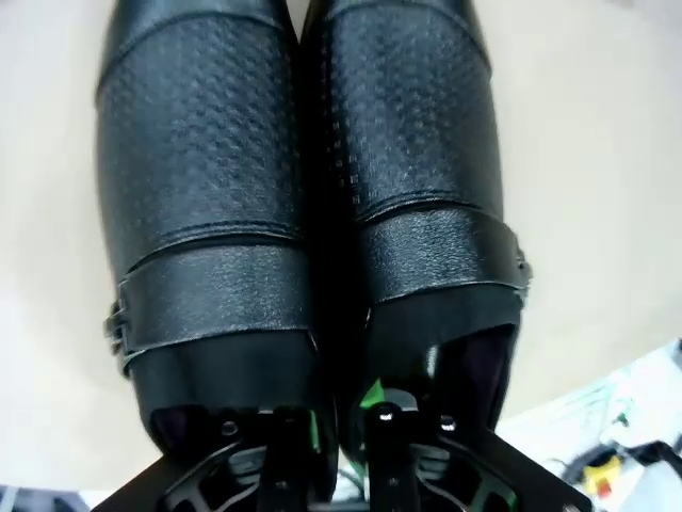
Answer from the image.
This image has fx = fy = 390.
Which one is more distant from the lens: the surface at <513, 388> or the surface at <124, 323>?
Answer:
Farther: the surface at <513, 388>
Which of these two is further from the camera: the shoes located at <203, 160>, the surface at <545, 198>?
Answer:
The surface at <545, 198> is further away.
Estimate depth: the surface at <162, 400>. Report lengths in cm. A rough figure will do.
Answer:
Depth: 9 cm.
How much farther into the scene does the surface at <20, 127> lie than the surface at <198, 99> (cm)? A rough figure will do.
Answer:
Looks like 3 cm.
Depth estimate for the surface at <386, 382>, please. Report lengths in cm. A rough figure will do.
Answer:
Approximately 10 cm.
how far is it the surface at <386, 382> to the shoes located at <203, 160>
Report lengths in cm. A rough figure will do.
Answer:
That's roughly 8 cm.
